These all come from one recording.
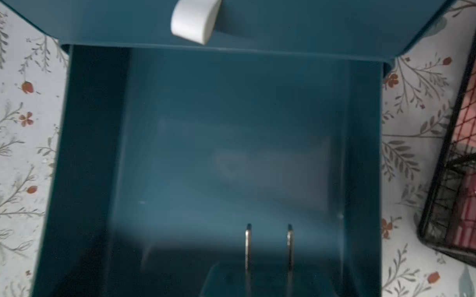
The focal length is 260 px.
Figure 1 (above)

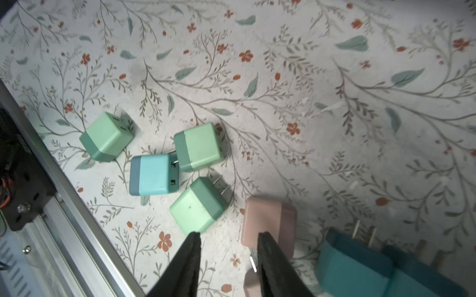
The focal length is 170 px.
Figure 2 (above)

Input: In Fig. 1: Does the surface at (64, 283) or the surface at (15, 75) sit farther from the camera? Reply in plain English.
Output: It's the surface at (15, 75).
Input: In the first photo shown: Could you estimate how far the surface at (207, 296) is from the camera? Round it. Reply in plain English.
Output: Looks like 7 cm.
